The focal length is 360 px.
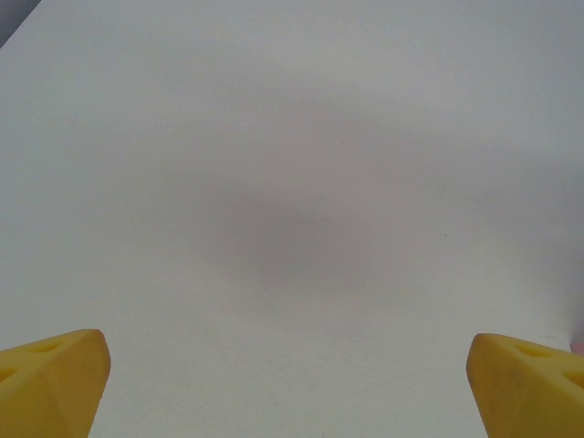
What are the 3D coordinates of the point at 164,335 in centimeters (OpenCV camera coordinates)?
(-8.3, 7.8, 23.9)

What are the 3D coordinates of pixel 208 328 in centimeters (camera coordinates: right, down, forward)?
(-5.5, 7.4, 24.2)

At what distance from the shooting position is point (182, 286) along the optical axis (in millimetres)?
252

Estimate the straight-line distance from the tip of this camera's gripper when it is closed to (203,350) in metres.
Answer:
0.163

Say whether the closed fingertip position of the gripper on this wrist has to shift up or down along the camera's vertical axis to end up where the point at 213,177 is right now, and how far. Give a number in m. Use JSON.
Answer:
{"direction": "up", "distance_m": 0.067}

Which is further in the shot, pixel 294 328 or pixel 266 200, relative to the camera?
pixel 266 200

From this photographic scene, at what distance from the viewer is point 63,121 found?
290 mm

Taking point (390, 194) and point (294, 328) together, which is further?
point (390, 194)

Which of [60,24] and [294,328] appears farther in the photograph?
[60,24]

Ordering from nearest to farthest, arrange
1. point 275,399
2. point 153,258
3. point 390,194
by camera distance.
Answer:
point 275,399, point 153,258, point 390,194

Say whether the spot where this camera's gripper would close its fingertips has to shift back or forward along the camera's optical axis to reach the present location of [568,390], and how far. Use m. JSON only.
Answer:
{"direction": "back", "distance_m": 0.029}

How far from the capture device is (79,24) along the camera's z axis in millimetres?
325

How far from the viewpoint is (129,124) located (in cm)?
29.3

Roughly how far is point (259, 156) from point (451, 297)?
0.598 ft

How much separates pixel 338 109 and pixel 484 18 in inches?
7.84

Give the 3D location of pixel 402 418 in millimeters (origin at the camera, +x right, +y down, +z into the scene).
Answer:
(73, 127, 226)

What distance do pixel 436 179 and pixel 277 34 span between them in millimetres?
199

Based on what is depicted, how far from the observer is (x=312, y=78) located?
1.057ft

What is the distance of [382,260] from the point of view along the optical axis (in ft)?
0.882

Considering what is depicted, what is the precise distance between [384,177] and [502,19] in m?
0.235

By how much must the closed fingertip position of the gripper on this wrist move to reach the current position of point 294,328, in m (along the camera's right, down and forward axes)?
(0.002, 0.040, 0.153)

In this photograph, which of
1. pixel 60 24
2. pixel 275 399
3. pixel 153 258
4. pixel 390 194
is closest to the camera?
pixel 275 399

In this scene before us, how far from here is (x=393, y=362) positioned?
0.791ft

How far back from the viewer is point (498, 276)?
0.888 feet

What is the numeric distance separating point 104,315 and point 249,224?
0.384ft

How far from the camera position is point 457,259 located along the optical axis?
0.273 m

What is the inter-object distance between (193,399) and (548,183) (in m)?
0.325
